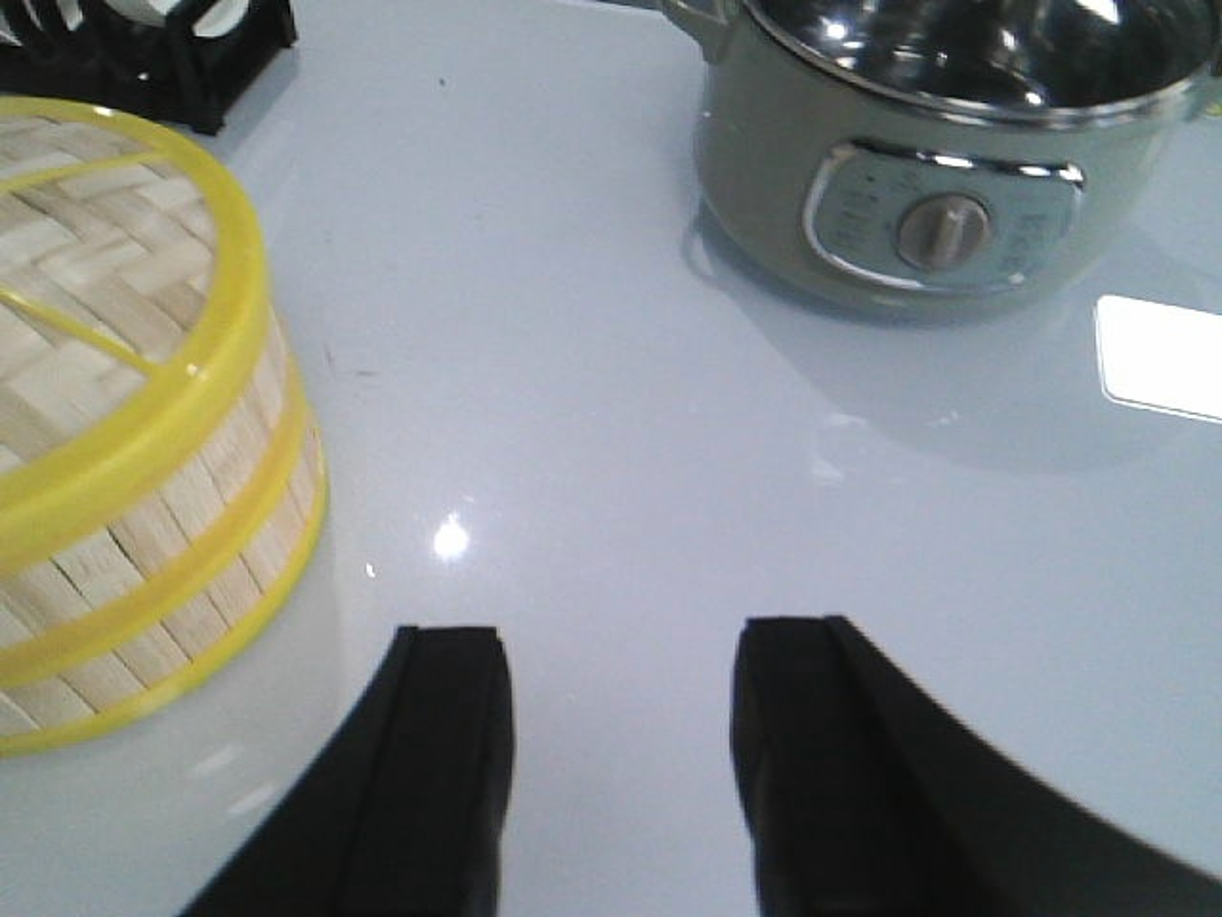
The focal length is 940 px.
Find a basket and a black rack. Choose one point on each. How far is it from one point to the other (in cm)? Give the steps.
Basket: at (163, 486), depth ≈ 30.0 cm
Black rack: at (155, 71), depth ≈ 57.8 cm
Gap in the image plane ≈ 27.3 cm
Depth gap = 57.8 - 30.0 = 27.8 cm
Total distance = √(gap in the image plane² + depth gap²) = √(27.3² + 27.8²) = 39.0 cm
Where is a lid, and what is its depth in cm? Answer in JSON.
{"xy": [1028, 58], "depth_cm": 50.8}
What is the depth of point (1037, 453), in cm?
46.3
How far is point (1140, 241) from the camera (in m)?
0.57
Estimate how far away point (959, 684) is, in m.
0.39
